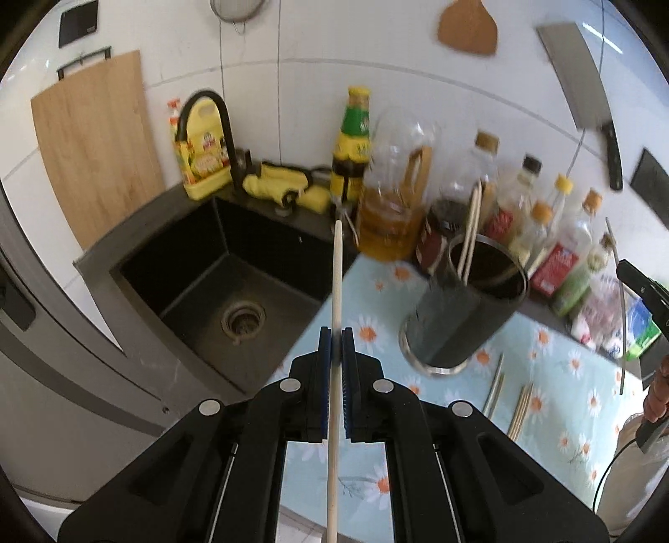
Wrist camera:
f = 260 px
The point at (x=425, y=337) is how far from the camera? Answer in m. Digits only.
0.288

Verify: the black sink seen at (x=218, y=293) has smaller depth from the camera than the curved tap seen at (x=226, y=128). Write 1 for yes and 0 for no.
0

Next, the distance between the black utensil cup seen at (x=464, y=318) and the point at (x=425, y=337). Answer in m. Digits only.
0.071

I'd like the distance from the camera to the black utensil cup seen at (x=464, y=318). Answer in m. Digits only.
0.228

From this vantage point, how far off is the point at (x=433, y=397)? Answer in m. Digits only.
0.292

